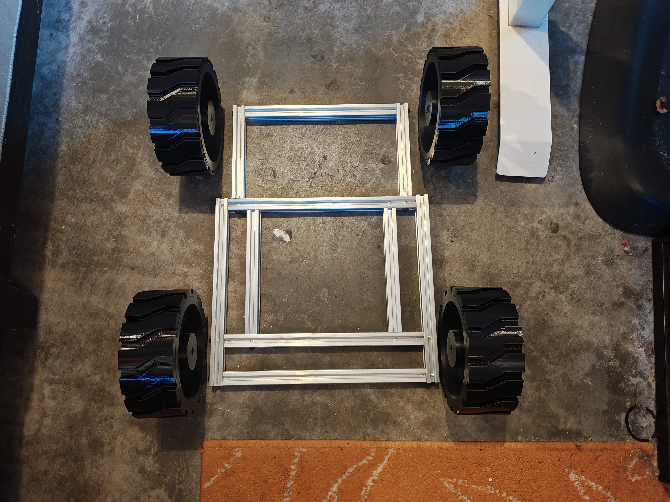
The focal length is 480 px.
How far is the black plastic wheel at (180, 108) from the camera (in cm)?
75.3
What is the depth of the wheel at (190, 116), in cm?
75.3
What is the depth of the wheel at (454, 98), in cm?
75.8
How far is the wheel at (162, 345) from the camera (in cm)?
68.2
